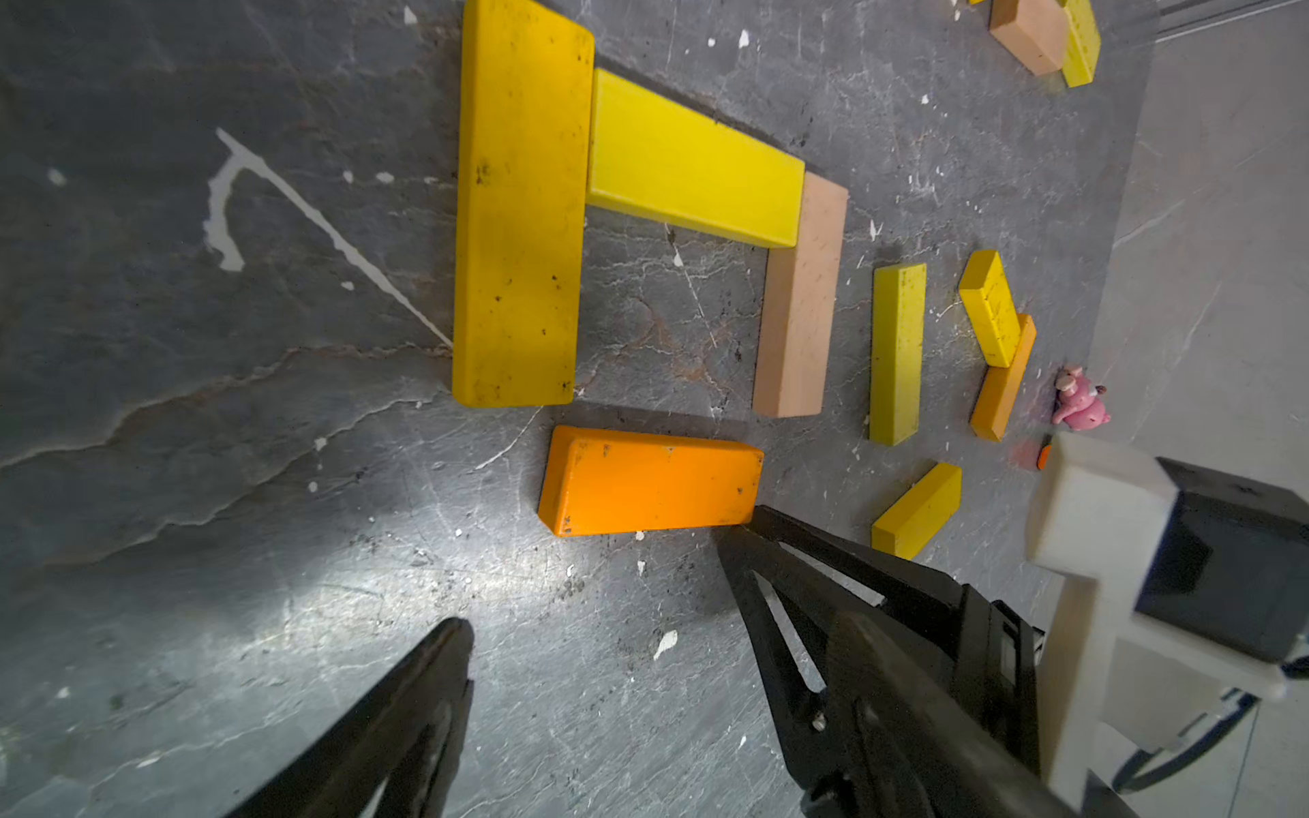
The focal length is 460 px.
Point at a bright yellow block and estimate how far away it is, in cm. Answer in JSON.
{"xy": [897, 282], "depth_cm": 22.5}
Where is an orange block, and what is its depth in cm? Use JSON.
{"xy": [624, 481], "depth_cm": 14.2}
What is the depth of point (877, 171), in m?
0.222
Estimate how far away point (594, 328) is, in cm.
14.3
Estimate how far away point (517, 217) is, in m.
0.110
